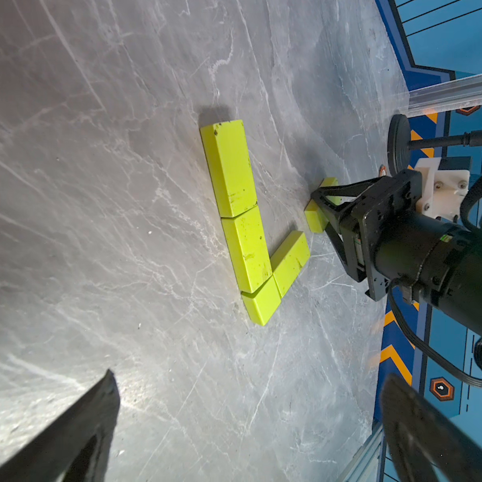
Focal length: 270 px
How far must the arm move sideways so the gripper is aligned with the lime-green rectangular block near 291,255? Round it. Tell me briefly.
Answer:
Estimate: 0.04 m right.
if the hand moves 0.1 m straight ahead, does it still fall short of the yellow block near 225,143
(yes/no)
Answer:
Yes.
lateral offset of the yellow block near 225,143 from the gripper fingers? Round it. Tell me briefly.
Answer:
0.02 m left.
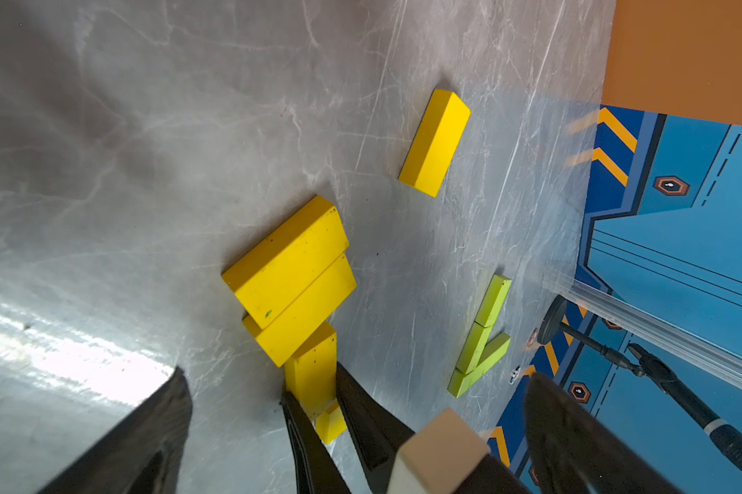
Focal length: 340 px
How far must the arm move sideways so the gripper is aligned with the yellow block near 448,113? Round it. Tell me briefly.
Answer:
Estimate: 0.05 m right.
if the hand moves 0.29 m straight ahead, does it still fall short of the yellow block near 448,113
(yes/no)
Answer:
No.
lateral offset of the lime-green rectangular block near 461,381 from the gripper fingers? Round it. Tell me briefly.
Answer:
0.13 m right.
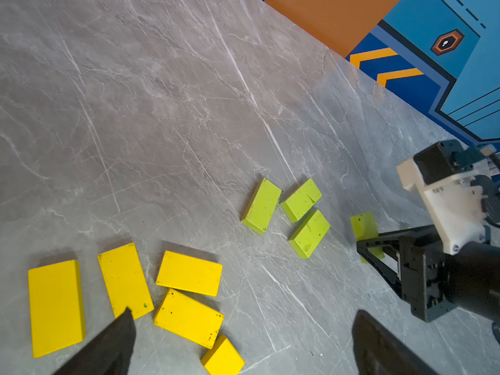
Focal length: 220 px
How far must the arm move sideways so the gripper is aligned with the small cube near 223,361? Round it. Tell me briefly.
Answer:
Estimate: 0.02 m left.
if the hand moves 0.03 m straight ahead, does it still fall short of the small cube near 223,361
(yes/no)
Answer:
Yes.
lateral offset of the lime-green block near 305,240 from the gripper fingers? Round it. Tell me briefly.
Answer:
0.08 m right.
